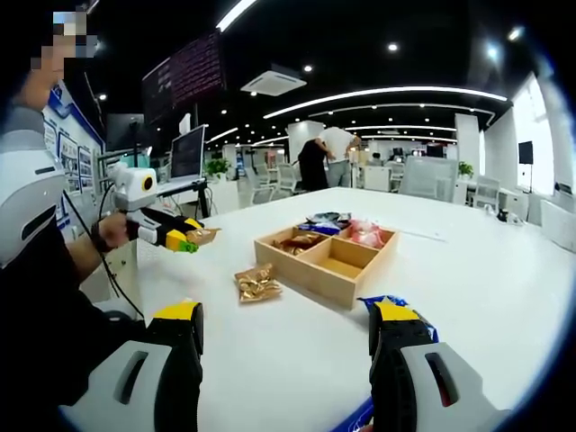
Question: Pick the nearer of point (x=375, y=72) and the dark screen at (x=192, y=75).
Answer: dark screen at (x=192, y=75)

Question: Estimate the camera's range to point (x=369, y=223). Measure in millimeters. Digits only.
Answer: 357

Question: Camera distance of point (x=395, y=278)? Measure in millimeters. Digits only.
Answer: 268

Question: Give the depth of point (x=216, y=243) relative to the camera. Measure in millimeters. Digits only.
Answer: 460

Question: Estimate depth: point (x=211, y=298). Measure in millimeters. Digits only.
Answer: 257

